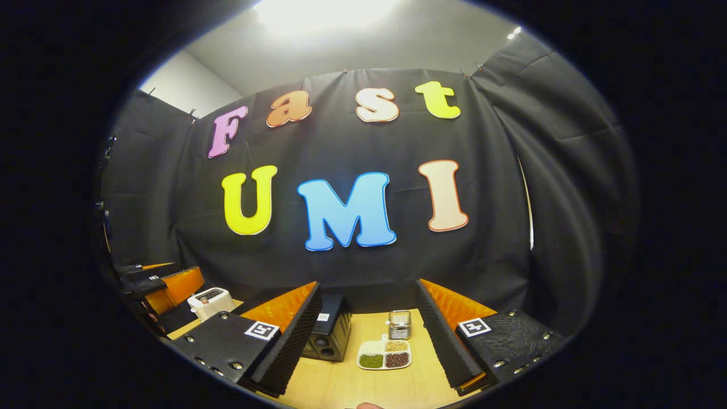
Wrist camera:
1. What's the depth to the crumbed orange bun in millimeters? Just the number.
Not found
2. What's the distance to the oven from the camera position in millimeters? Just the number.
330
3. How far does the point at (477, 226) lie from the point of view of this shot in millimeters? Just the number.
631
